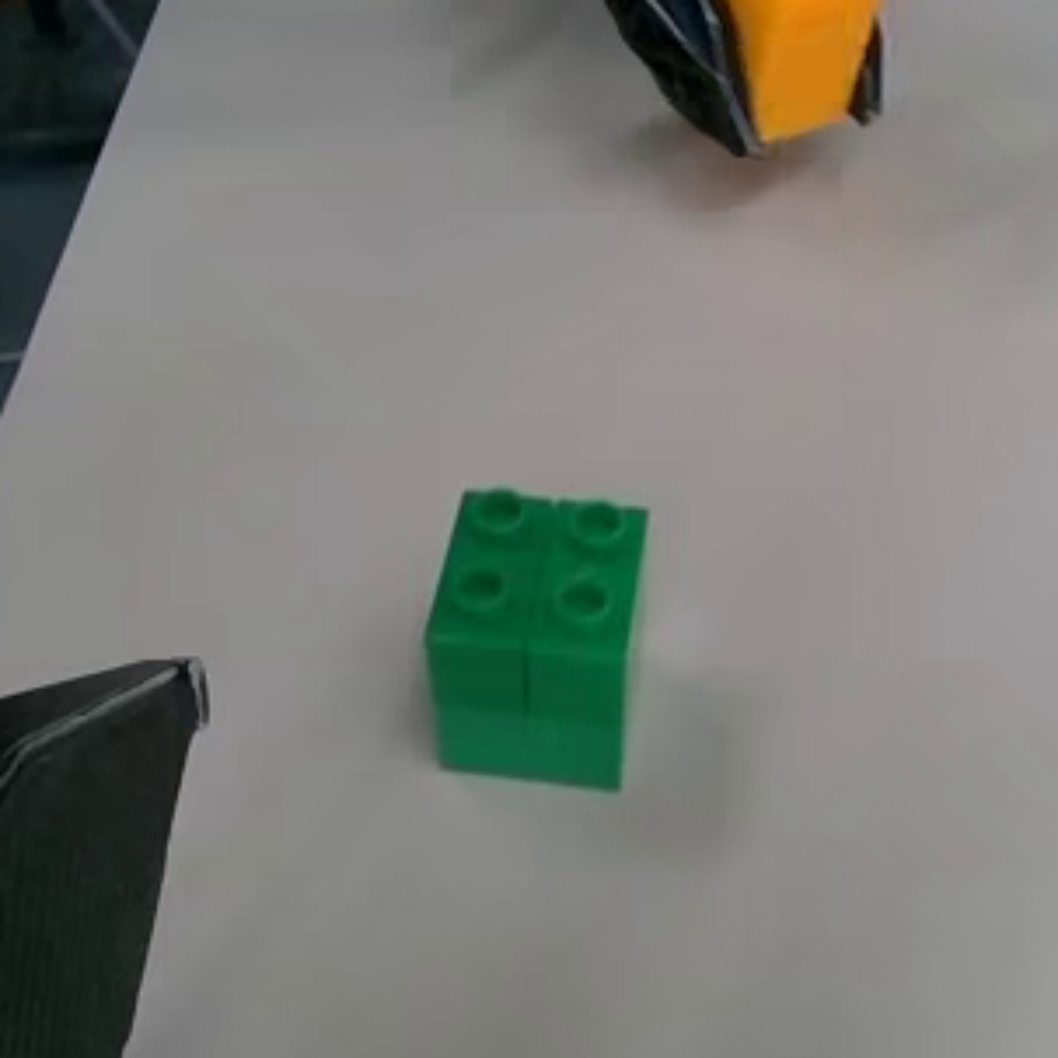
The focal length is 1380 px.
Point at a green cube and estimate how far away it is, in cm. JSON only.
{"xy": [535, 630], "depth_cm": 19.4}
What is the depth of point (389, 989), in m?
0.197
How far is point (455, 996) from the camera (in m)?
0.197
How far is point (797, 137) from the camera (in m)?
0.336
